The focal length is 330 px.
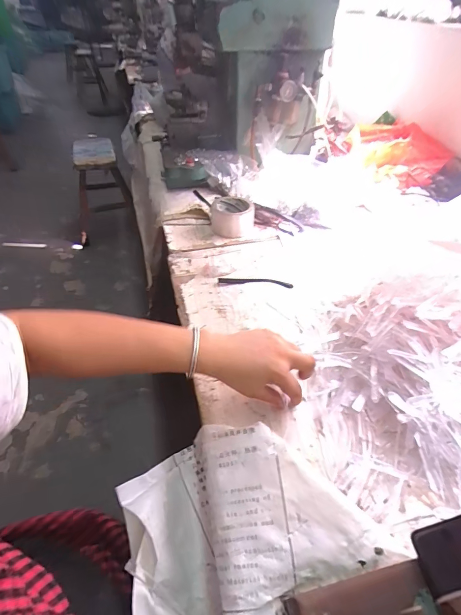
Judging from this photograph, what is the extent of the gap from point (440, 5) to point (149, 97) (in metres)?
1.281

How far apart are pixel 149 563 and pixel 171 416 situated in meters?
1.164

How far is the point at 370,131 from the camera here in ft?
3.363

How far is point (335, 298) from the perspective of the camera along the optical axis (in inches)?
25.84

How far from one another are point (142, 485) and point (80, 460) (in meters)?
1.102

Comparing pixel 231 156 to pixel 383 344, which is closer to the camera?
pixel 383 344

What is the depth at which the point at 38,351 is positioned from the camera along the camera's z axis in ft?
1.185

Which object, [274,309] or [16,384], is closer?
[16,384]

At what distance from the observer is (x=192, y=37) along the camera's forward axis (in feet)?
2.791

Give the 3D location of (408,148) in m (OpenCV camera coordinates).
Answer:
(0.534, -0.478, 1.002)

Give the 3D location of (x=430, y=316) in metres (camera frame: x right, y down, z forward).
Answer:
(0.254, 0.012, 0.424)

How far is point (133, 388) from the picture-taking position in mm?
1616

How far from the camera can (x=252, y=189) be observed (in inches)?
37.81

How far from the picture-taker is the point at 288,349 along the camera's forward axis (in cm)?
42.1

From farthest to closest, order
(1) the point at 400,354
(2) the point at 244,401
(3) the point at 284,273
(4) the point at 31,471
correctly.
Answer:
1. (4) the point at 31,471
2. (3) the point at 284,273
3. (2) the point at 244,401
4. (1) the point at 400,354

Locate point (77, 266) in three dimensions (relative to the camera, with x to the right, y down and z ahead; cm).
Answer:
(-109.3, -29.1, 238.8)

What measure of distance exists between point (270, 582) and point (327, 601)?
5.7 cm

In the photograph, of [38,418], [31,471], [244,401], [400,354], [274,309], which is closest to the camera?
[400,354]

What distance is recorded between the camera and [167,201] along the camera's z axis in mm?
970

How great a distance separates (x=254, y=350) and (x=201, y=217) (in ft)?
1.847

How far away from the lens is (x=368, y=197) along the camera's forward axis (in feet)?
3.031

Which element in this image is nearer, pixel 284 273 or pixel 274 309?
pixel 274 309

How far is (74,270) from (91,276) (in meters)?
0.161
